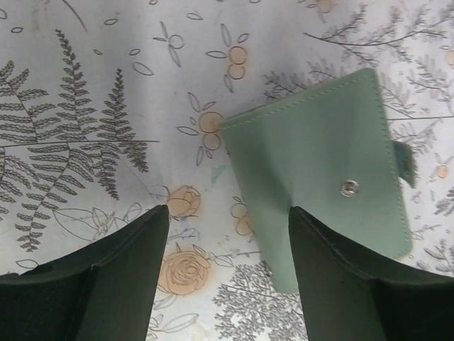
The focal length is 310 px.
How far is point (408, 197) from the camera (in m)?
0.21
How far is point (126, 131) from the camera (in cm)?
14.5
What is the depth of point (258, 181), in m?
0.15
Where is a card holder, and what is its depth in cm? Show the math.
Position in the image: (318, 160)
Edge pixels: (248, 207), (410, 153)
Apparent size = sqrt((410 - 248)**2 + (207 - 153)**2) = 171 px
True size ~ 8.7 cm
Distance = focal length * true size / apparent size = 310 * 8.7 / 171 = 15.8 cm
